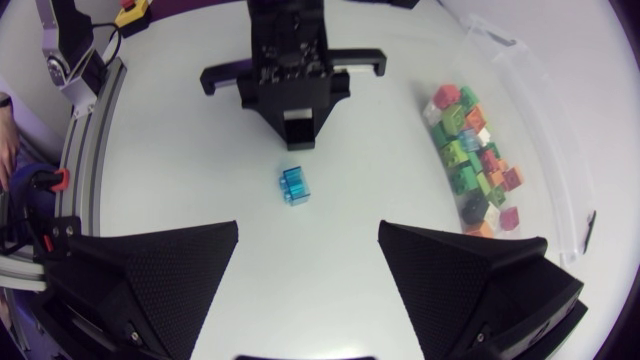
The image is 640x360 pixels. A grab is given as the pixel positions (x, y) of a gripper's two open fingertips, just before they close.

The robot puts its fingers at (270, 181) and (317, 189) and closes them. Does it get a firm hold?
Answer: Yes

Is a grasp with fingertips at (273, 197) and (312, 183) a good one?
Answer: Yes

